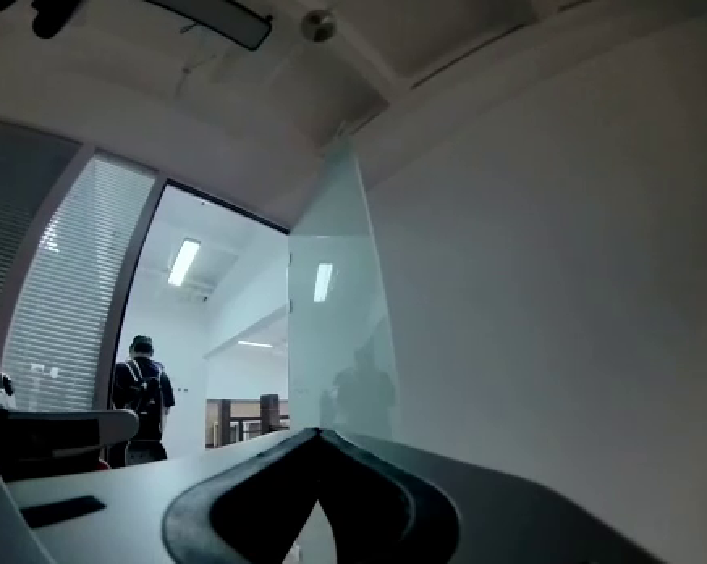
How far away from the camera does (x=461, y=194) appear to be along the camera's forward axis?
1.199 meters

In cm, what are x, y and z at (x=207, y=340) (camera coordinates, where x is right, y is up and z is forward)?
(-265.9, -103.5, 389.5)

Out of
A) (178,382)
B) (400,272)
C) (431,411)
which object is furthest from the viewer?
(178,382)

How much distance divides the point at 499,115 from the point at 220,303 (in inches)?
170.20

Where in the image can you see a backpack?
(148, 398)

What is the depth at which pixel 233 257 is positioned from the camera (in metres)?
3.770

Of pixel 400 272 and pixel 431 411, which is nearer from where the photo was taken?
pixel 431 411

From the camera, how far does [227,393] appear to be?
3.790m

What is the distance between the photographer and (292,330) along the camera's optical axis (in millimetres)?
1327

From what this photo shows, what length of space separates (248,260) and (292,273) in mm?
2322

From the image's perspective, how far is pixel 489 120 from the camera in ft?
3.914

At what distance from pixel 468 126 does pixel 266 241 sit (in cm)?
269.2

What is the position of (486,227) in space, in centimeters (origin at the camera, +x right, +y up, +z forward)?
(61.0, 25.9, 107.0)

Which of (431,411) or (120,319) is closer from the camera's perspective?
(120,319)

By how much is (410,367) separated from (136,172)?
70.39 inches

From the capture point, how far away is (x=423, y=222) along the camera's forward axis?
1.328m

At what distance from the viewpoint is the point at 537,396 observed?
755 millimetres

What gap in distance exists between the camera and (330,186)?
1093mm
